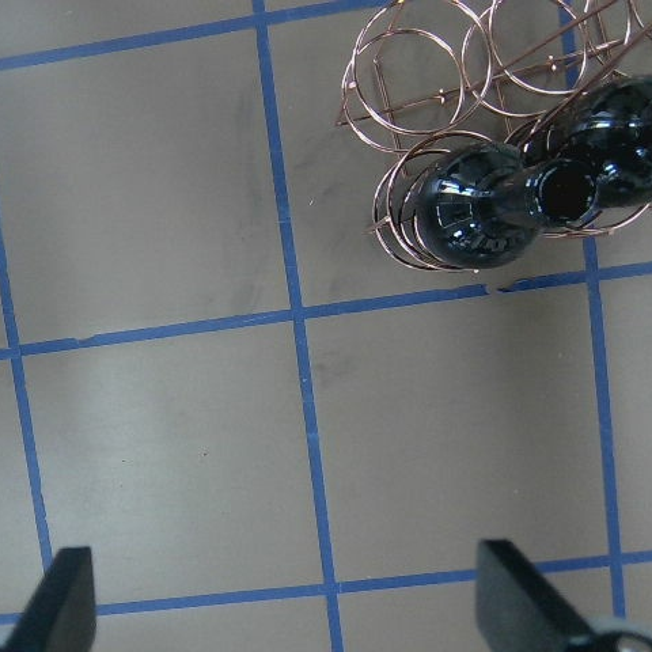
Prompt: you're the gripper. is the bottle located at <482, 209> less than 100 millimeters from your fingertips? Return a boolean.
Response: false

